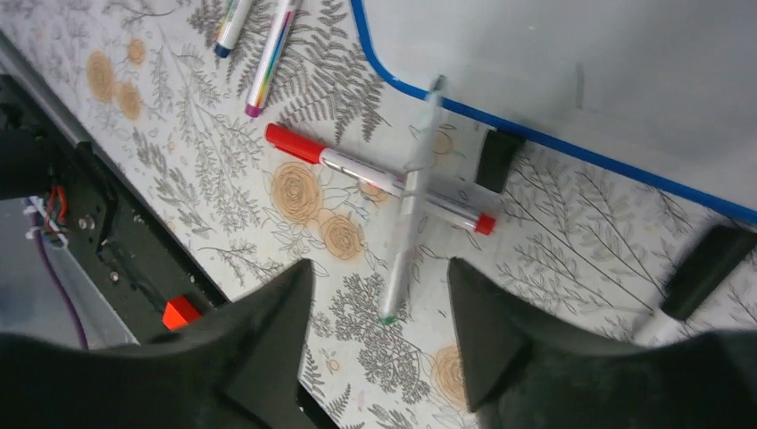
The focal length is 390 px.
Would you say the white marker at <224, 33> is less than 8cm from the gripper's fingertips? no
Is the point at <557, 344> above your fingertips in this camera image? no
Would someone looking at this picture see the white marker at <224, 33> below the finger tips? no
